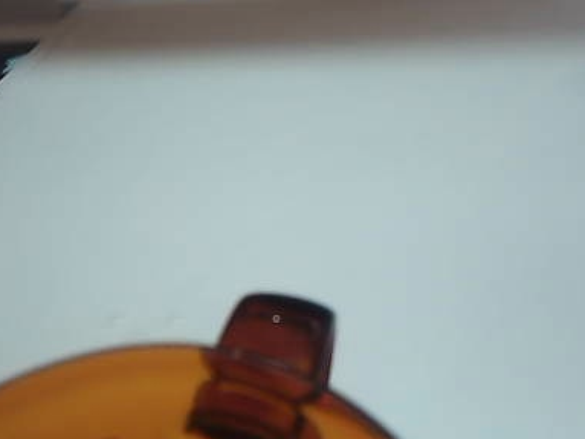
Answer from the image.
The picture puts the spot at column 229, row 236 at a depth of 302 millimeters.
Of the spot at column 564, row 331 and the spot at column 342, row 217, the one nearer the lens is the spot at column 564, row 331.
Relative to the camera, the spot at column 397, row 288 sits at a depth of 263 millimeters.
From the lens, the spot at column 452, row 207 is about 292 millimeters away.
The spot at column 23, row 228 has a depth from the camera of 330 millimeters.
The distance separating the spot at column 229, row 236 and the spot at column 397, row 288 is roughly 80 millimeters.
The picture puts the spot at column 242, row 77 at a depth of 408 millimeters.
